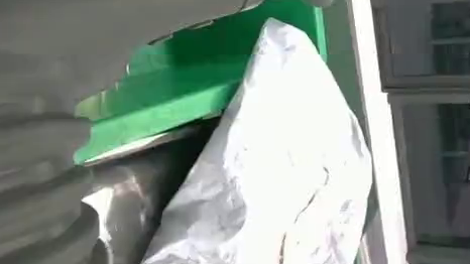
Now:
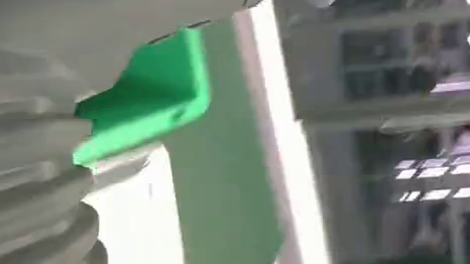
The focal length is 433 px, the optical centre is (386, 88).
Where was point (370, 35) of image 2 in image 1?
[464, 8]
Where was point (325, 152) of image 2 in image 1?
[409, 124]
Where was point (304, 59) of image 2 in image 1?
[394, 29]
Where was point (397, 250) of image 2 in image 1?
out of view
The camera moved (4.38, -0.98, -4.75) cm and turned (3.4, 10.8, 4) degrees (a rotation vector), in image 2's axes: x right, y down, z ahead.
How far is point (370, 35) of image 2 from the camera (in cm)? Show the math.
Same point in image 1: (464, 8)
Lens distortion: small
With the camera's turn undone = (464, 8) rotated by (-3.4, -10.8, -4) degrees = (377, 33)
Disparity in x = 377 - 370 = 7 px, too small to triangulate
Estimated depth ≈ 270.8 cm
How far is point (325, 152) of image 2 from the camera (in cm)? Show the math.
Same point in image 1: (409, 124)
Lens distortion: small
With the camera's turn undone = (409, 124) rotated by (-3.4, -10.8, -4) degrees = (330, 152)
Disparity in x = 330 - 325 = 5 px, too small to triangulate
Estimated depth ≈ 300.9 cm
